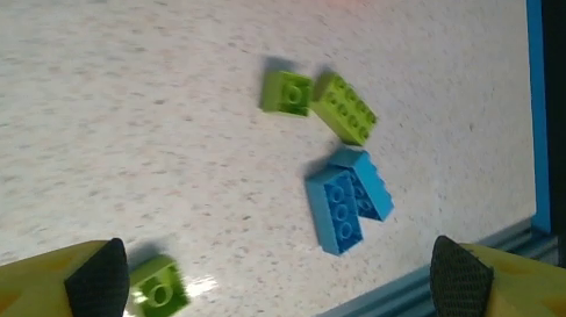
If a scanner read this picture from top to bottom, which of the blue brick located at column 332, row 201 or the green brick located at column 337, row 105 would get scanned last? The blue brick.
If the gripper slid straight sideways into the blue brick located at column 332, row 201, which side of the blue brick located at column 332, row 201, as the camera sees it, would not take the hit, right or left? Right.
